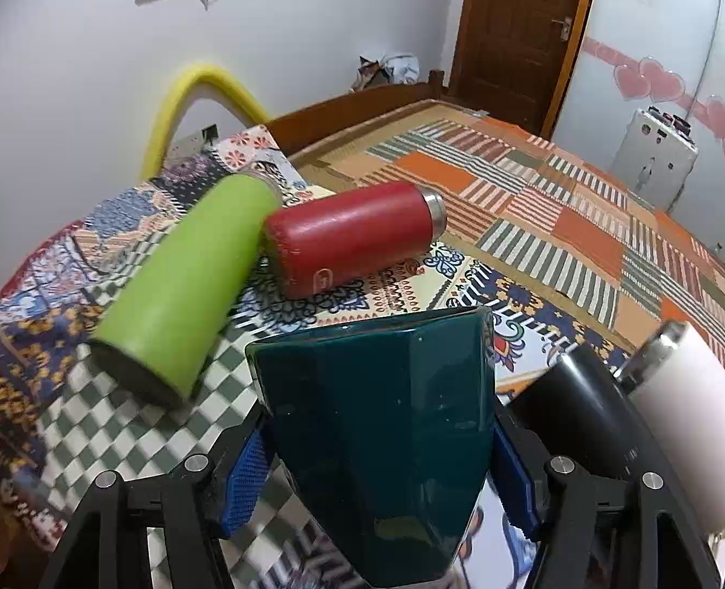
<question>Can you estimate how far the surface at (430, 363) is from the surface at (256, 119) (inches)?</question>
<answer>56.5 inches</answer>
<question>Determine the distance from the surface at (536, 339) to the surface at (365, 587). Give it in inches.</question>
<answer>7.6 inches</answer>
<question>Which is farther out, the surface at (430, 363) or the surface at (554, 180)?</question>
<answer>the surface at (554, 180)</answer>
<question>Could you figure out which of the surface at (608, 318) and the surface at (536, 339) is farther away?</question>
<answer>the surface at (608, 318)</answer>
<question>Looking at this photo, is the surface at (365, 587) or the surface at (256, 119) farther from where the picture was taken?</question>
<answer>the surface at (256, 119)</answer>
